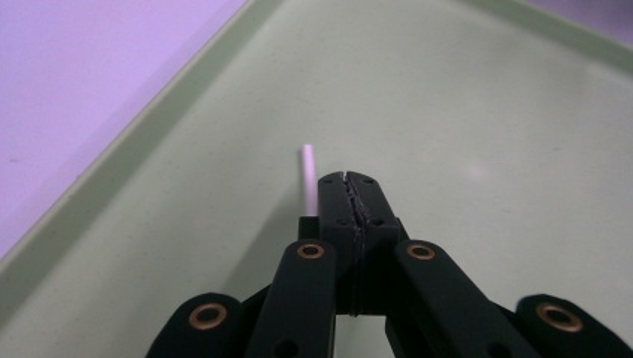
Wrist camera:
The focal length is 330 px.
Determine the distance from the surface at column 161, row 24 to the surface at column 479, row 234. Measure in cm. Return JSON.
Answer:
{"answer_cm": 17.1}
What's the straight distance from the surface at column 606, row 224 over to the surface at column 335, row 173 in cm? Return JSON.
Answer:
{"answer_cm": 12.2}
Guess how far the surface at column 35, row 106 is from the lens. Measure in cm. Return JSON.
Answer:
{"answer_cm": 13.0}
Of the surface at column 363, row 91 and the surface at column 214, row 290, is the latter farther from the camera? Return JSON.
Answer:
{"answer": false}
